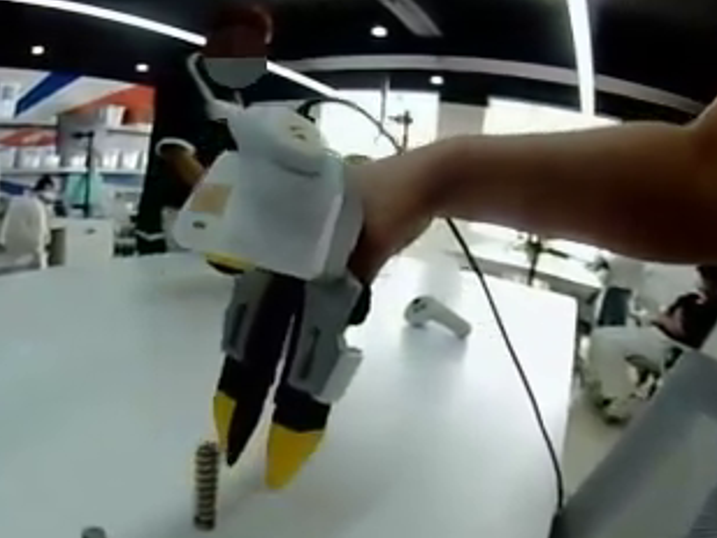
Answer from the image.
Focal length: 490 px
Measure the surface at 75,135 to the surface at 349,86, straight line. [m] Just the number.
3.45
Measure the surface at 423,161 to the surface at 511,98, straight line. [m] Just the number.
5.71
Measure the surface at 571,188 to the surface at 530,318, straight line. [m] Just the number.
1.01
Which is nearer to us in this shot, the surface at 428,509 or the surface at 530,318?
surface at 428,509
